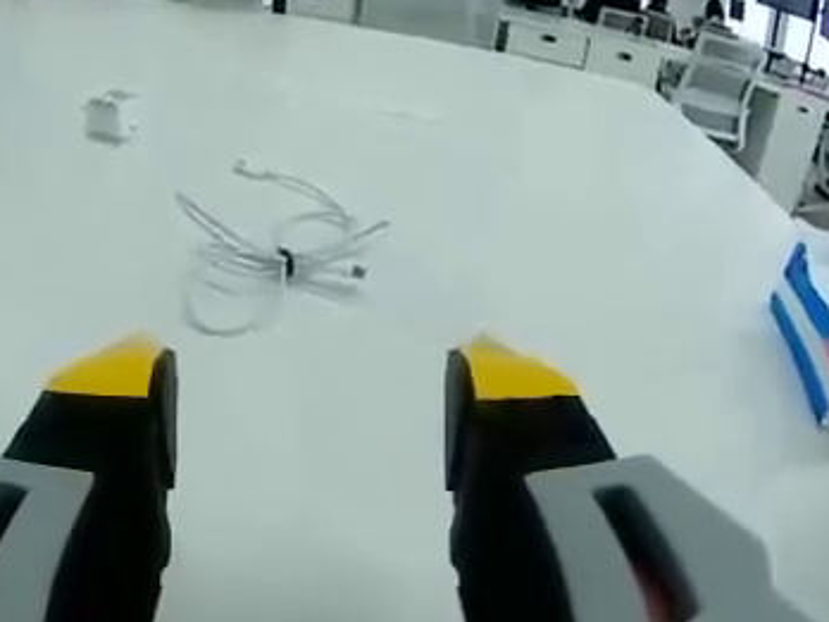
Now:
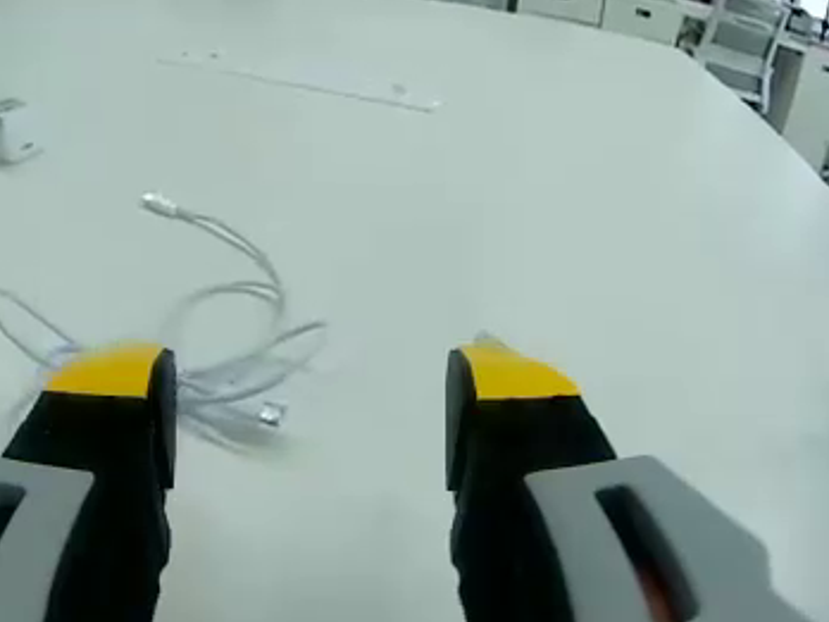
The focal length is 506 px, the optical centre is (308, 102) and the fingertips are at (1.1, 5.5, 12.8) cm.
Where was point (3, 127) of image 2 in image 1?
[111, 111]
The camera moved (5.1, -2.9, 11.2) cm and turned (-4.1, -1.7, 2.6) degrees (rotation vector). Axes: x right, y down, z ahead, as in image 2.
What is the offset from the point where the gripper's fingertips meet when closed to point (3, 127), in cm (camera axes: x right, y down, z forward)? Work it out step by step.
Match in image 1: (111, 111)
Lens distortion: too large to triangulate
Estimated depth ~ 28.0 cm
Right of the camera ~ -19.5 cm
Down from the camera ~ 1.6 cm
From the fingertips = (right, down, depth) - fingertips = (-19.5, 1.6, 28.0) - (1.1, 5.5, 12.8) = (-20.6, -3.9, 15.2) cm
Would the fingertips close on that exact spot? no
